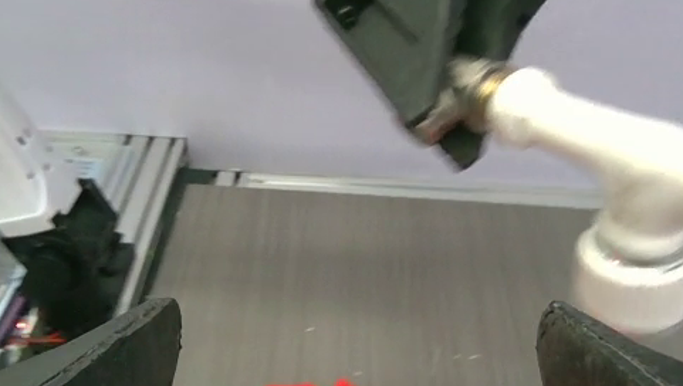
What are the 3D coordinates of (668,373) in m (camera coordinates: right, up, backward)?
(0.051, -0.028, -0.092)

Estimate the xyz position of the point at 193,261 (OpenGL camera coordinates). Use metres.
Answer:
(-0.161, -0.077, -0.678)

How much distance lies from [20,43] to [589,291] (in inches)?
30.55

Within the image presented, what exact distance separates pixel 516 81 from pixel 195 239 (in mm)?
558

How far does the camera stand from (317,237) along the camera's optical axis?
2.350 ft

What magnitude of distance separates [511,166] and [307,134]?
0.285 m

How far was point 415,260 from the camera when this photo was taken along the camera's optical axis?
69.5 cm

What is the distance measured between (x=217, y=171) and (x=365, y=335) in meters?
0.346

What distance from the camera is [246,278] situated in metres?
0.661

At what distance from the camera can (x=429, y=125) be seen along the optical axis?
0.737 ft

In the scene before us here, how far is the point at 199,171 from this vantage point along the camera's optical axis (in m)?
0.836

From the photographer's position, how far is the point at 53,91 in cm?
81.4

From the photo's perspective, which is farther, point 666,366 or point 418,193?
point 418,193

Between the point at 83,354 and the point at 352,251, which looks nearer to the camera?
the point at 83,354

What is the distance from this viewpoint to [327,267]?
0.681 metres

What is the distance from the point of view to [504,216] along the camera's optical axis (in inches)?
30.05

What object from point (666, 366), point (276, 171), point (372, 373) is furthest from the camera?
point (276, 171)

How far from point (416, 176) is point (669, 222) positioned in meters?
0.708

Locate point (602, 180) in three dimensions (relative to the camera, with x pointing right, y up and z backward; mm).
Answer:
(77, 3, -178)

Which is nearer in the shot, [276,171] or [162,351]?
[162,351]

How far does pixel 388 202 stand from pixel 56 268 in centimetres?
39.7

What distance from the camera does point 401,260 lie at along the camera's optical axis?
69.5cm

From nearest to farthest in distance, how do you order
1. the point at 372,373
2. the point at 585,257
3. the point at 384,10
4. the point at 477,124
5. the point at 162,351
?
the point at 162,351 < the point at 585,257 < the point at 477,124 < the point at 384,10 < the point at 372,373
